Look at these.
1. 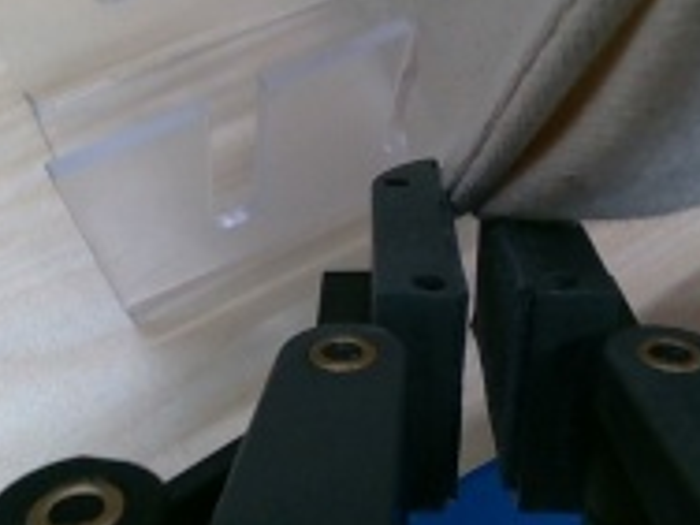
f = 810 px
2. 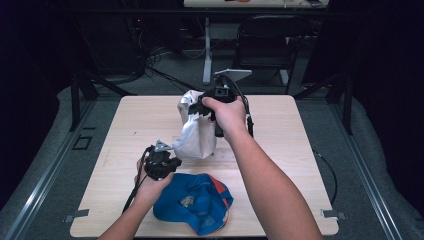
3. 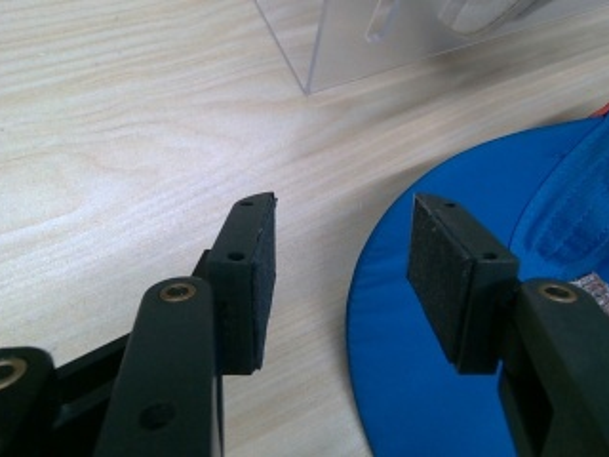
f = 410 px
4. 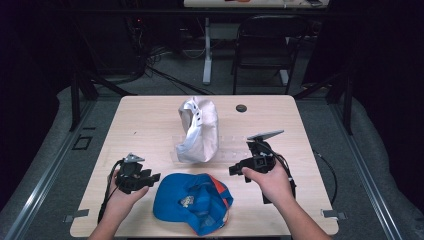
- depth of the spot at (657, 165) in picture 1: 9.6 cm
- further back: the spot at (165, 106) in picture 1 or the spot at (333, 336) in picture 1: the spot at (165, 106) in picture 1
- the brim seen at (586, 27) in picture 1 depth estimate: 8.4 cm
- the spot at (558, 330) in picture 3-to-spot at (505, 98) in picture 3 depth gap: 14.9 cm
